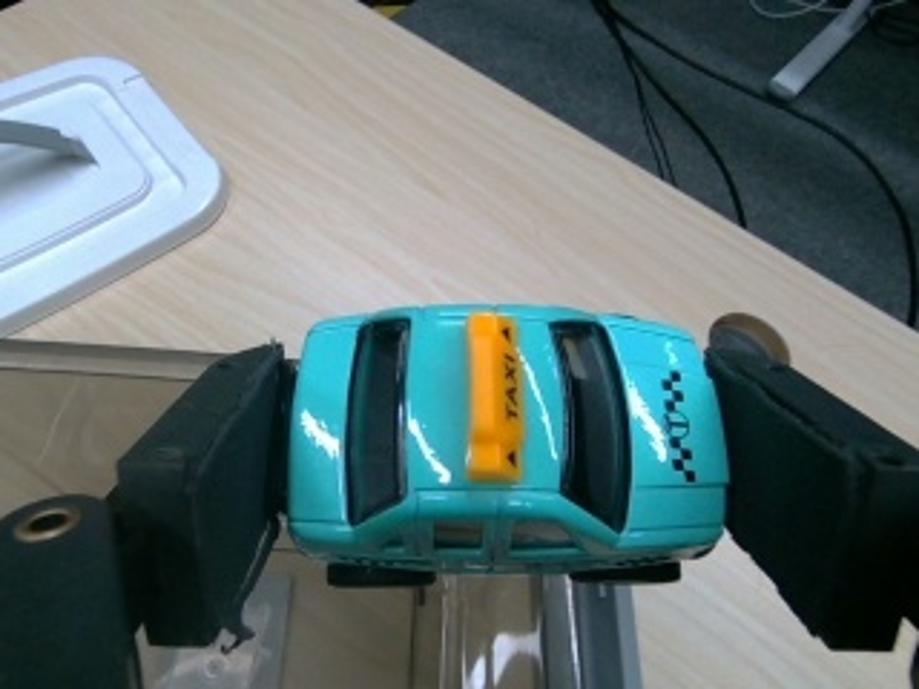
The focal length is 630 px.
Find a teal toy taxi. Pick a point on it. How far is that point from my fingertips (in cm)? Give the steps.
Where the fingertips would meet: at (487, 392), depth ~ 11.2 cm
Teal toy taxi: at (506, 423), depth ~ 7.6 cm
Forward = object depth - fingertip depth = 7.6 - 11.2 = -3.6 cm
Right of the fingertips ~ 0.0 cm
Down from the fingertips ~ 0.1 cm
Distance = sqrt(forward**2 + right**2 + down**2) = sqrt((-3.6)**2 + 0.0**2 + 0.1**2) = 3.6 cm
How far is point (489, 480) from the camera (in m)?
0.075
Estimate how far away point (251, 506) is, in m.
0.079
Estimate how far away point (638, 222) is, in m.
0.406
